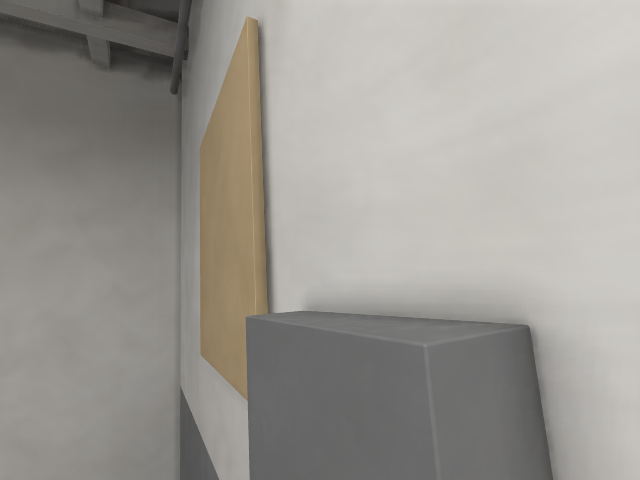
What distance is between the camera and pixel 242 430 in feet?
2.56

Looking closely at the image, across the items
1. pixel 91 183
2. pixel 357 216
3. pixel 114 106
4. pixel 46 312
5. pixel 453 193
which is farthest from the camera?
pixel 114 106

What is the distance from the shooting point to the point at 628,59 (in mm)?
163

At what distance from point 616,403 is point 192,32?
230.1cm

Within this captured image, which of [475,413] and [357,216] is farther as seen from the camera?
[357,216]

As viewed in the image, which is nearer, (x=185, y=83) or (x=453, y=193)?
(x=453, y=193)

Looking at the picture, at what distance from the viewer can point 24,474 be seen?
1.70 metres

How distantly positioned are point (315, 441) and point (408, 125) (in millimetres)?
282

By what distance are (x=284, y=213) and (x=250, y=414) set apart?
0.31 meters

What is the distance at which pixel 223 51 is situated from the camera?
1.06 meters

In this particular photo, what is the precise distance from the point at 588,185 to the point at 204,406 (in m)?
1.42

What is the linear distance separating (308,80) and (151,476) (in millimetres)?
2429

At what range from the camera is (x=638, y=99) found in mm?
159

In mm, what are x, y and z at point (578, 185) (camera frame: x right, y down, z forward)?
(144, -30, 181)

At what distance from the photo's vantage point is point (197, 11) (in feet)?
5.52

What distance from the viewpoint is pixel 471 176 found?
24.1 centimetres

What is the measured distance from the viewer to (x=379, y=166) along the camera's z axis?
337 mm

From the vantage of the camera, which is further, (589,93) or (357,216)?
(357,216)

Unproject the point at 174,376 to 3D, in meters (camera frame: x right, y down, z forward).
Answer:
(-0.938, 0.880, 2.096)

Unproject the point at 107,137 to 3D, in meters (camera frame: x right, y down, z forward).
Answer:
(-1.398, -0.674, 2.138)

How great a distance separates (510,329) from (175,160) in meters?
2.49

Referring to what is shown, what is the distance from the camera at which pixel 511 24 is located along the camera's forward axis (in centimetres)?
21.6

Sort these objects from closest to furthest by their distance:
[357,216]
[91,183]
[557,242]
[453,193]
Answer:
[557,242]
[453,193]
[357,216]
[91,183]
